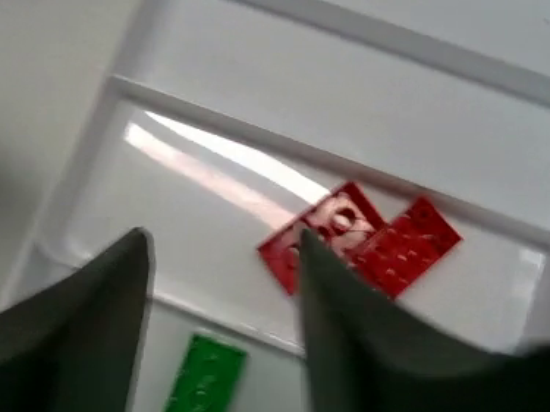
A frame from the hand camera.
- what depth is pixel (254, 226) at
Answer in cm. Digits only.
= 33
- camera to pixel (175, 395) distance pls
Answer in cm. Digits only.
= 31
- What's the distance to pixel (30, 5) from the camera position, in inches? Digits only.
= 14
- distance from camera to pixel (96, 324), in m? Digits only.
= 0.10
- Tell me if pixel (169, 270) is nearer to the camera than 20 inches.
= Yes.
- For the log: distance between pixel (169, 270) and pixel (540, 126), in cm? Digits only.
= 23
